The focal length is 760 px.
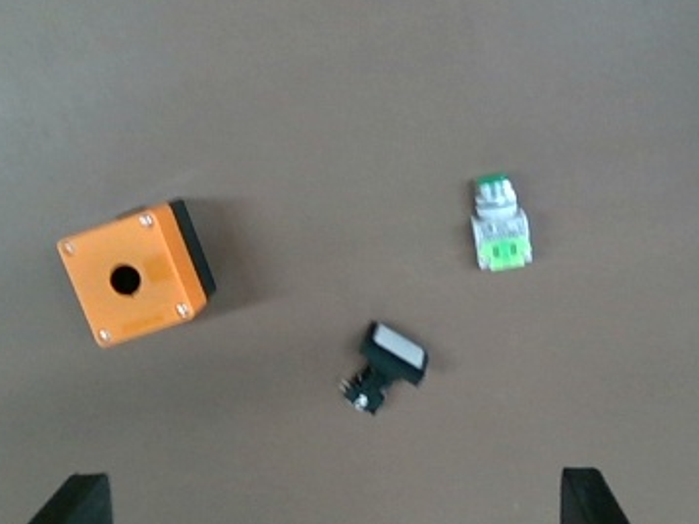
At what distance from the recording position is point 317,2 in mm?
520

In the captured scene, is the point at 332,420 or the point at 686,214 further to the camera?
the point at 332,420

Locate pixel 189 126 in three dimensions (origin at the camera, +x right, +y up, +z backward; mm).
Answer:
(-115, 98, -549)

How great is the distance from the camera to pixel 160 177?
0.560 meters

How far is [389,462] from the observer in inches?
23.62

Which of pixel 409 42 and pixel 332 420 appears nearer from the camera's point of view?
pixel 409 42

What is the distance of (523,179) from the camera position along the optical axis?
538 millimetres

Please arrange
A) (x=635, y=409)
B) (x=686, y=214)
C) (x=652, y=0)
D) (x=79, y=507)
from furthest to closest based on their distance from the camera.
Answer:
(x=635, y=409)
(x=686, y=214)
(x=652, y=0)
(x=79, y=507)

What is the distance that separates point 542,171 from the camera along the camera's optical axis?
1.756 feet

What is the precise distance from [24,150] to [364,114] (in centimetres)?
25.1

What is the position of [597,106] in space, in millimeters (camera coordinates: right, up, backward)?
(175, 109, -521)

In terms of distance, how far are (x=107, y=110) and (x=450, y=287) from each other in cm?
28.1

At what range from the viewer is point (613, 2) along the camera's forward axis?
503mm

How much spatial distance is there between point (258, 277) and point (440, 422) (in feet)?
0.582

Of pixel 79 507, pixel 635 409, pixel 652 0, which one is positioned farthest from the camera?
pixel 635 409

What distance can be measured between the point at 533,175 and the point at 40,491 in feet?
1.503

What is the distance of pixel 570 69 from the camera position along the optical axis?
51.6cm

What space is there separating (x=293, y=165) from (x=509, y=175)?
0.510ft

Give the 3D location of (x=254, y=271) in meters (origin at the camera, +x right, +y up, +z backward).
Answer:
(-0.070, -0.006, -0.571)

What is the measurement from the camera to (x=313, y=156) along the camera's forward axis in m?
0.546

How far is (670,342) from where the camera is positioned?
0.558 meters

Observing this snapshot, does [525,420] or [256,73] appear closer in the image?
[256,73]
